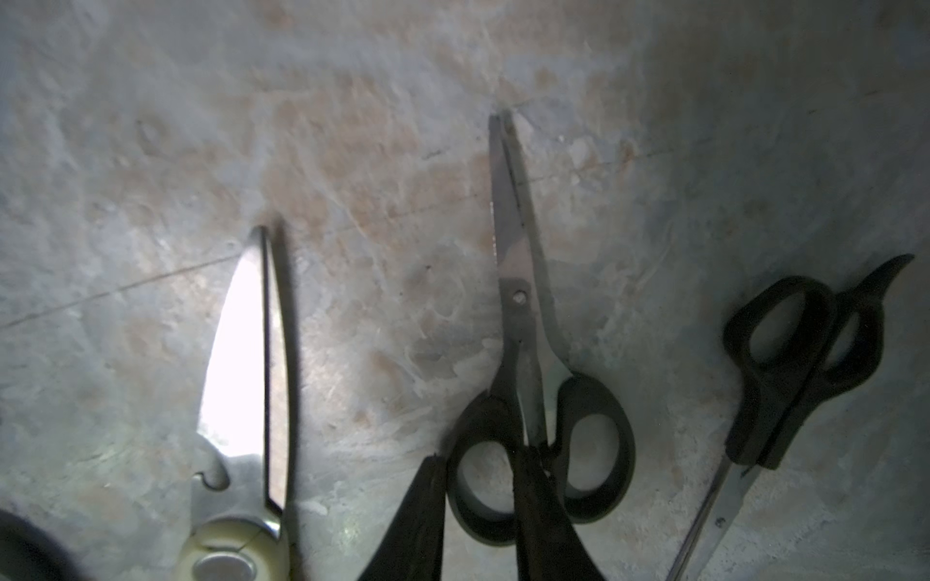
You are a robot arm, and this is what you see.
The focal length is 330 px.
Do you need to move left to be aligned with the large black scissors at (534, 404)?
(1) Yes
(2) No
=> 2
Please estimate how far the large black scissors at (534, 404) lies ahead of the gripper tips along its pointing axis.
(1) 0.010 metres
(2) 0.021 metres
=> 1
